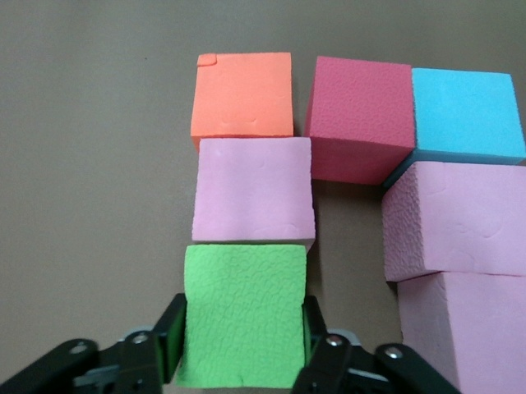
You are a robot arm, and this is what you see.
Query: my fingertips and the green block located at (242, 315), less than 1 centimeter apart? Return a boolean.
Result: False
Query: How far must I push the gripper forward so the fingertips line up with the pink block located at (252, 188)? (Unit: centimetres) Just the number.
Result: 1.1
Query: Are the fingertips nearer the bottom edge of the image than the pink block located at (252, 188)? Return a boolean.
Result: True
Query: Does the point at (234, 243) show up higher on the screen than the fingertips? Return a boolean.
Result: True
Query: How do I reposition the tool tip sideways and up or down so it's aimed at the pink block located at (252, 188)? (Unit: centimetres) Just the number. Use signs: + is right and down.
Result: (0.3, -6.8)
